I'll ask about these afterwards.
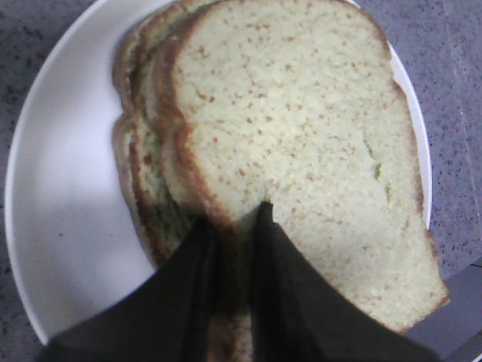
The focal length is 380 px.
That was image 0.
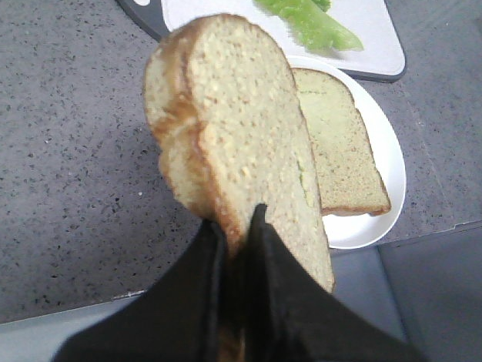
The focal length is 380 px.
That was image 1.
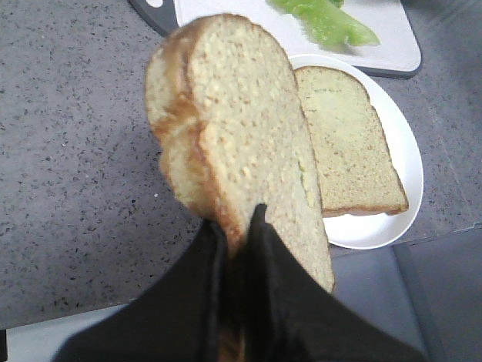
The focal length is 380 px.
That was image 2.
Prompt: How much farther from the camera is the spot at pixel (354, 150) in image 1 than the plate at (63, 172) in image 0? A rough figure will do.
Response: 8 in

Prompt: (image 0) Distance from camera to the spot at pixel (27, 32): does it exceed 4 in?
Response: yes

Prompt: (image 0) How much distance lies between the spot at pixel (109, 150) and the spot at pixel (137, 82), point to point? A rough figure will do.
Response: approx. 1 in

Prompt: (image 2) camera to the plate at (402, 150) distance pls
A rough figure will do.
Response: approx. 15 in

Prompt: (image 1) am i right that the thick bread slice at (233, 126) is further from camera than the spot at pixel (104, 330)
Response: yes

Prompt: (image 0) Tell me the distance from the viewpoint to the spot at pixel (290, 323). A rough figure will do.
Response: approx. 3 in

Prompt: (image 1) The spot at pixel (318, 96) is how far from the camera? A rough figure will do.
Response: approx. 13 in

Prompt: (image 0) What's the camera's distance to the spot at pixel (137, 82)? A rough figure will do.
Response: approx. 5 in

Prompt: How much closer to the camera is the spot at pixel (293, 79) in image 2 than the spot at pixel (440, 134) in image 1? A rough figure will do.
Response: 11 in

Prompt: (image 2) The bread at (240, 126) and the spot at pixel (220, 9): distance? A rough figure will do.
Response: approx. 11 in

